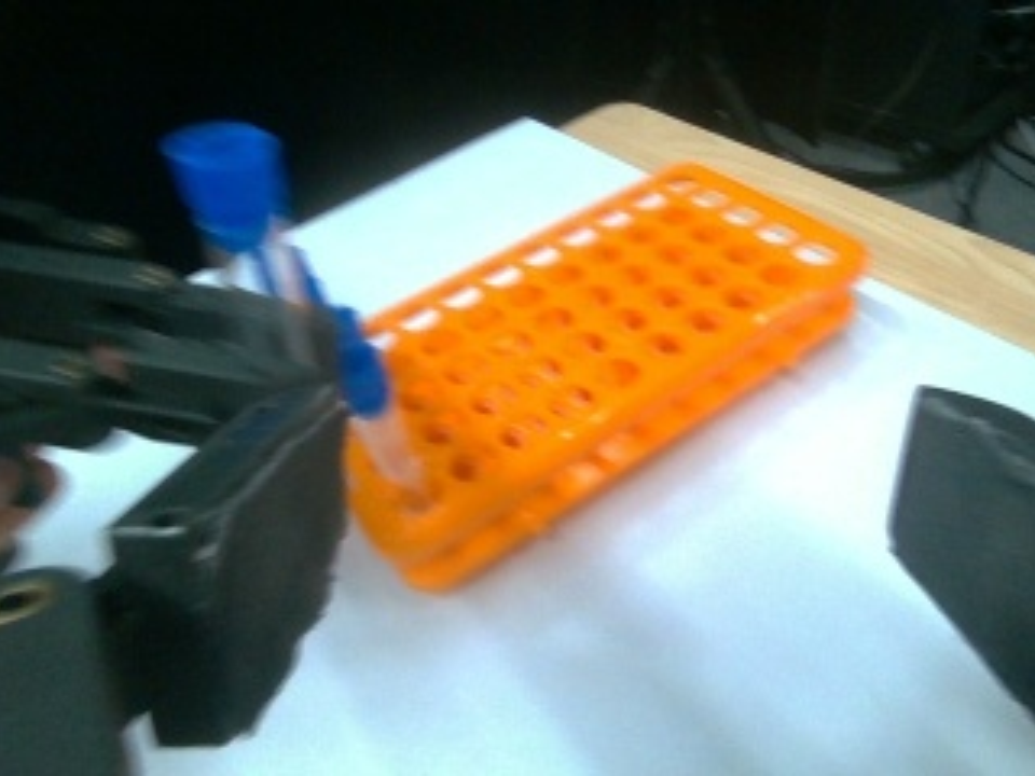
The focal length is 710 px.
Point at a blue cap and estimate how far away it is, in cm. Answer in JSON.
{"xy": [224, 153], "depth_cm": 12.2}
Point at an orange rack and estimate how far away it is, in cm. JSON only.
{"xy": [590, 341], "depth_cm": 29.7}
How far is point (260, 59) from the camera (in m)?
0.913
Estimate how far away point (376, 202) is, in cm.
50.2
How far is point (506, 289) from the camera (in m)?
0.327
